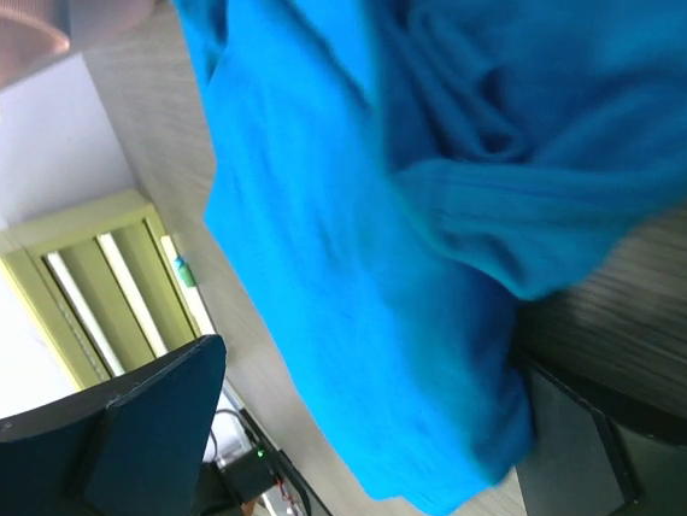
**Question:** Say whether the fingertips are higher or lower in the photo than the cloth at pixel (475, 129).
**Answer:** The fingertips are lower in the photo.

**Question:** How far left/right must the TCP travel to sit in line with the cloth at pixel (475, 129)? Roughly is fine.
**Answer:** 29 mm right, roughly.

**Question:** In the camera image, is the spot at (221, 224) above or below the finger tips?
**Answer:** The spot at (221, 224) appears above the finger tips in the camera image.

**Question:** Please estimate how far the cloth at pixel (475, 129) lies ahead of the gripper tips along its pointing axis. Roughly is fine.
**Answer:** Approximately 18 mm.

